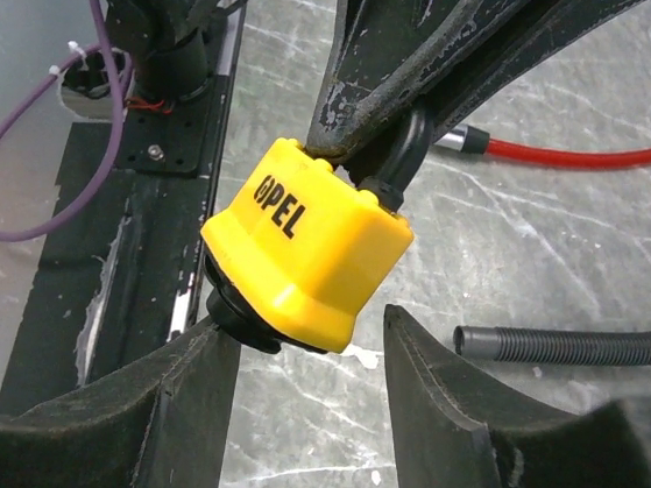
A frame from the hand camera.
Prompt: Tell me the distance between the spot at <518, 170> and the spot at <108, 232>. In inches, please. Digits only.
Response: 13.9

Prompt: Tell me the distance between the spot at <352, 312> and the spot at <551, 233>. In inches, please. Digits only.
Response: 14.2

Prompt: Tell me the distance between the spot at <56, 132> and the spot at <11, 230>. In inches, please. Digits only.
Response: 3.8

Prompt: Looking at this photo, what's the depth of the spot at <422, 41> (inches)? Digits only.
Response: 4.4

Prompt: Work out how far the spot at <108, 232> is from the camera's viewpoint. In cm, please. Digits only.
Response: 40.0

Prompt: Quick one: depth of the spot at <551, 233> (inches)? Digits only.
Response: 16.7

